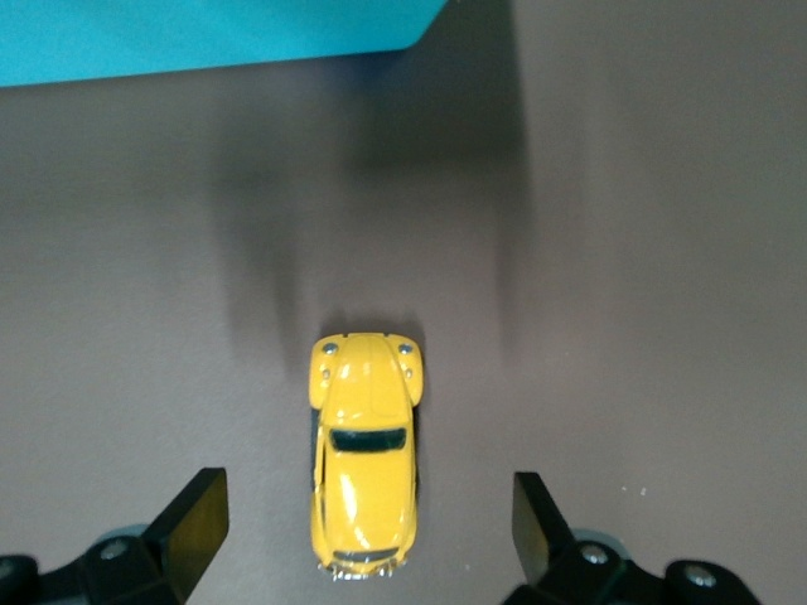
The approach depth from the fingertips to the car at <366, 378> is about 38 millimeters.
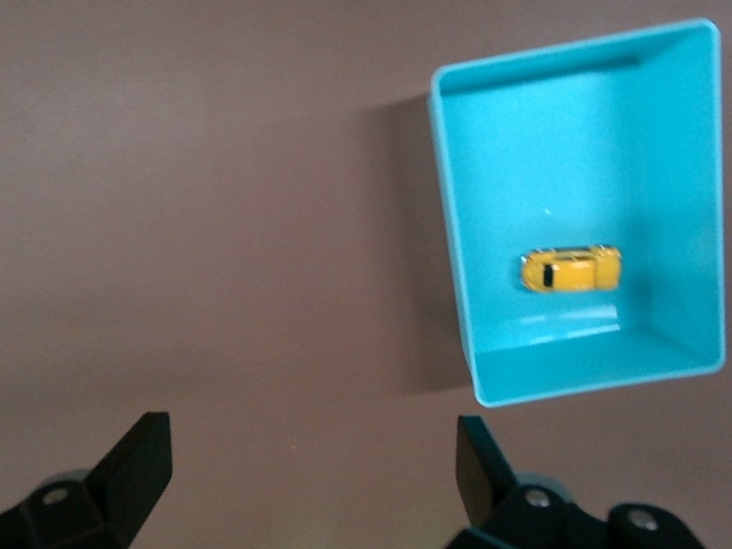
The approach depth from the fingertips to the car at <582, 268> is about 356 millimeters.
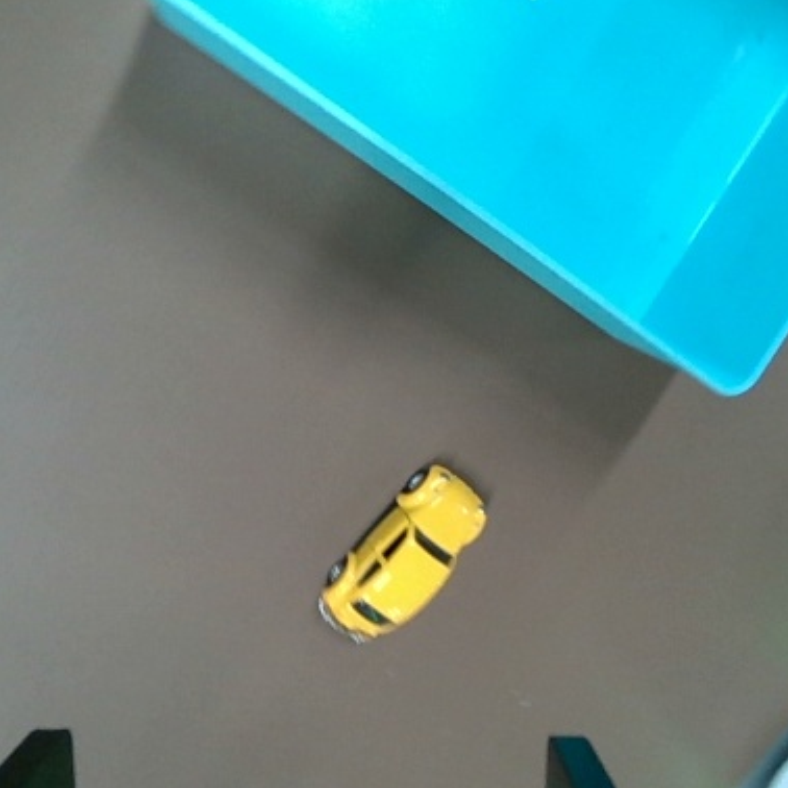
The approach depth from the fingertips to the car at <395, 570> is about 271 millimeters.
